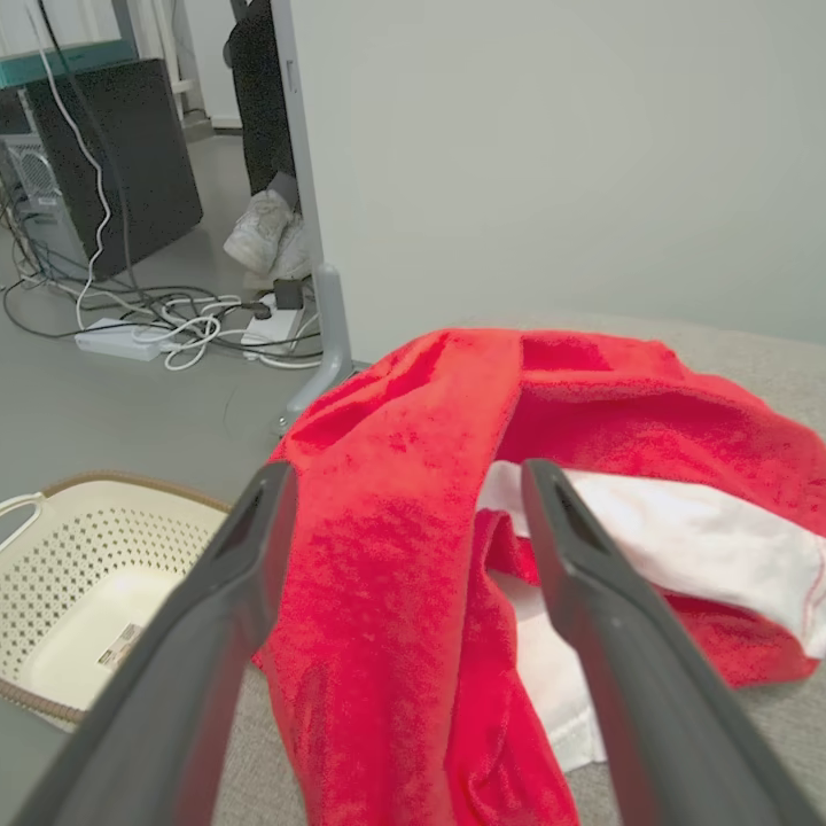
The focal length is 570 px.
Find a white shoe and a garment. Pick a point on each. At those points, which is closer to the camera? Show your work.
White shoe: at (264, 221), depth ≈ 119.7 cm
Garment: at (402, 672), depth ≈ 11.9 cm
Compare the depths: 11.9 < 119.7
Closer to the camera: garment
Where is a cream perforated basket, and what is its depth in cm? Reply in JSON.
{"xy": [34, 617], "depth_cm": 60.2}
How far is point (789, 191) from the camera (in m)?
0.586
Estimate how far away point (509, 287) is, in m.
0.779
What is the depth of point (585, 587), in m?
0.076
